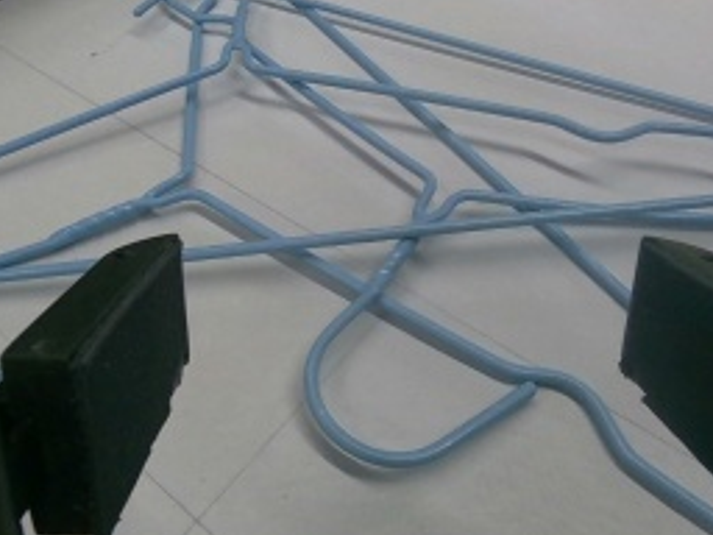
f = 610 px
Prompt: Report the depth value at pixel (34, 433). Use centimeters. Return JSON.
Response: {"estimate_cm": 6.6}

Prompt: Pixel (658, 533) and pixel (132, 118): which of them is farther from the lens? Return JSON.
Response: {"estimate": "pixel (132, 118)"}

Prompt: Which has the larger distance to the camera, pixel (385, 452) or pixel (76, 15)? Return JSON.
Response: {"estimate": "pixel (76, 15)"}

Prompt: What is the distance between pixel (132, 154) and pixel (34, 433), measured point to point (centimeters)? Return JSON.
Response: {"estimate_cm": 19.6}

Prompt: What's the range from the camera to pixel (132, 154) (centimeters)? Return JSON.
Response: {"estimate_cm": 24.3}

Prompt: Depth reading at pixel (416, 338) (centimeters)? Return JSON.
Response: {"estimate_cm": 18.8}

